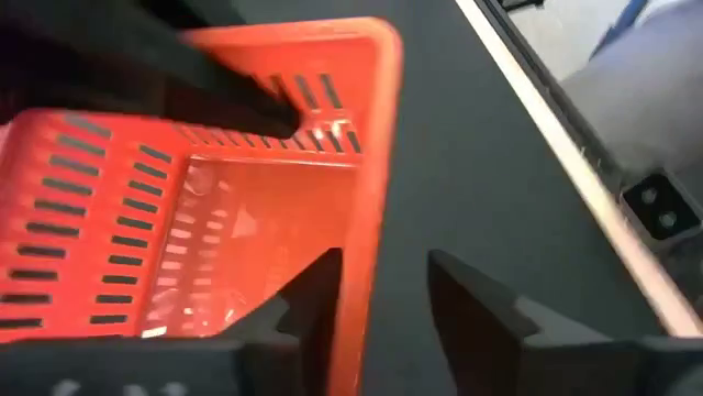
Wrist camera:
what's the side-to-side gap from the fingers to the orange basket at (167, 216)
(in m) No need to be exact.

left: 0.10 metres

